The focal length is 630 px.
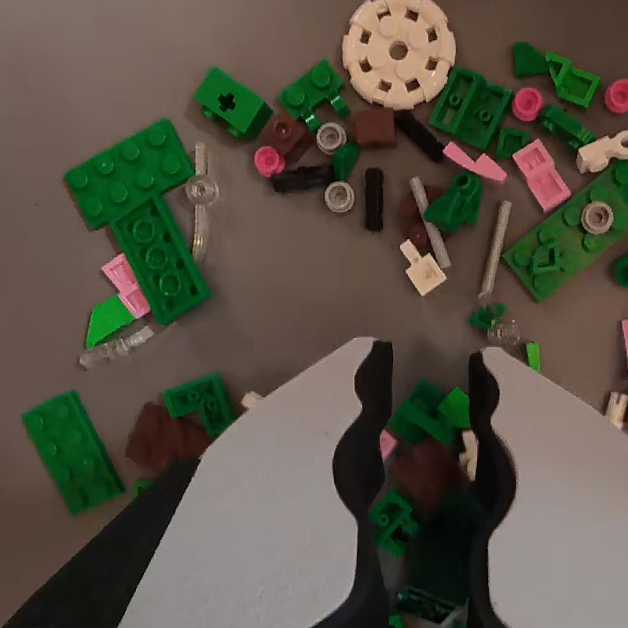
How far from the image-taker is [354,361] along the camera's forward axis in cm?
11.8

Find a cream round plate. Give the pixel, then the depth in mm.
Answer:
[399,46], 172 mm

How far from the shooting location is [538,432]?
0.094 meters

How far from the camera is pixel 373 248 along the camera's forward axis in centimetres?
17.3

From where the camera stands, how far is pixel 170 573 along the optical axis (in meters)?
0.076

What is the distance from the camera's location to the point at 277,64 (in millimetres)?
181

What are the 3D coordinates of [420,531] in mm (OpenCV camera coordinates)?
(29, 58, 161)

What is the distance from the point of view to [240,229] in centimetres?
18.2

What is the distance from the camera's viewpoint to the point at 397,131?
172 millimetres

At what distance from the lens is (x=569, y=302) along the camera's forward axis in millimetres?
159
